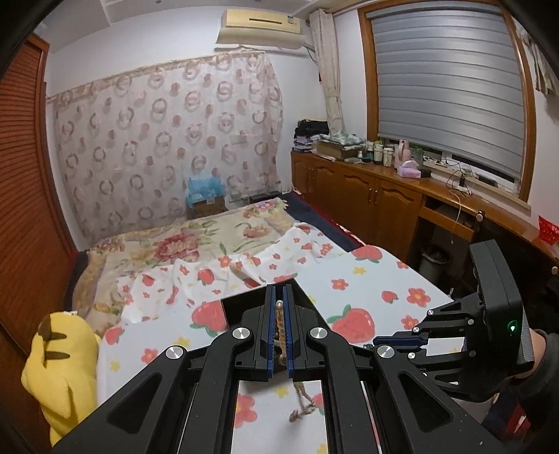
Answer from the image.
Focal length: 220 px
more distant of the spot at (x=165, y=261) / the spot at (x=399, y=185) ... the spot at (x=399, y=185)
distance the spot at (x=165, y=261) to the spot at (x=386, y=172) ... 1.5 metres
the spot at (x=417, y=115) range from camera ... 1.3 metres
the spot at (x=296, y=345) → the spot at (x=399, y=185) length ... 1.4 metres
camera distance difference the spot at (x=326, y=148) vs the spot at (x=296, y=345) ... 1.7 metres
the spot at (x=165, y=254)–the spot at (x=326, y=148) distance ... 1.5 metres
more distant of the spot at (x=386, y=172) / the spot at (x=165, y=254) ... the spot at (x=386, y=172)
